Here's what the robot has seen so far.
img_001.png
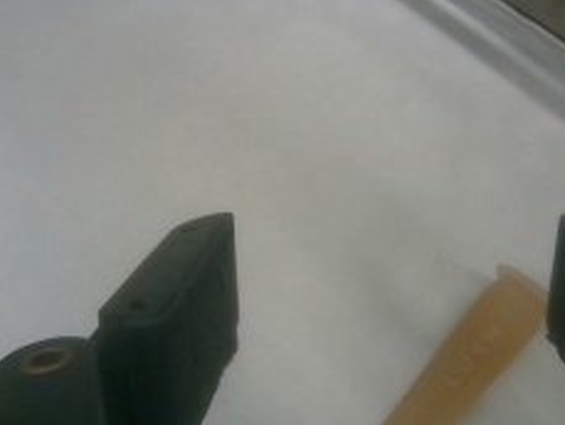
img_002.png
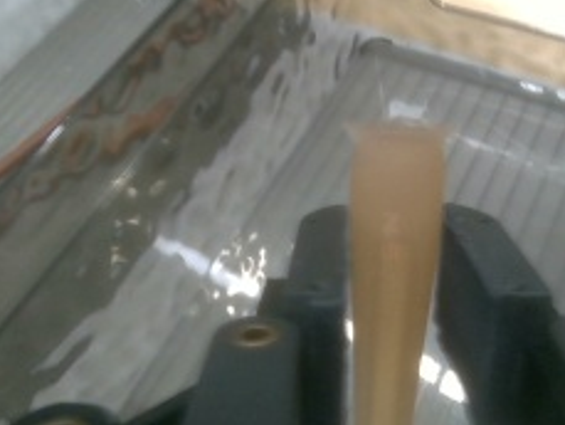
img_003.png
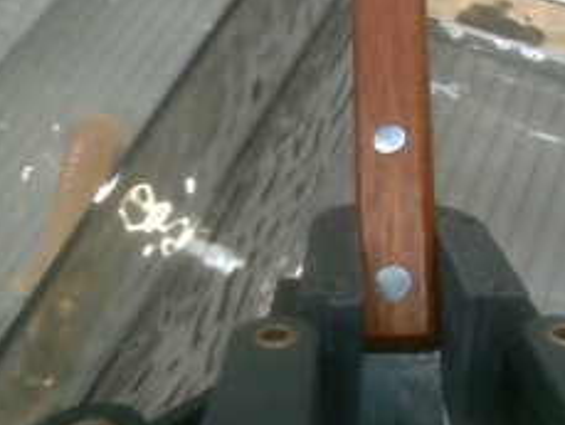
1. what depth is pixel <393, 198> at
around 9.3 centimeters
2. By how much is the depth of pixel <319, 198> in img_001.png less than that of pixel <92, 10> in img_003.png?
11.2 centimeters
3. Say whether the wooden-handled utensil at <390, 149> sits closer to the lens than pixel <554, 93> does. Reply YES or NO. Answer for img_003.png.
YES
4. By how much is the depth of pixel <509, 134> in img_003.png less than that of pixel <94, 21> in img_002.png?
11.4 centimeters
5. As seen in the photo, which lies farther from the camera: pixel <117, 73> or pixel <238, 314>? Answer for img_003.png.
pixel <117, 73>
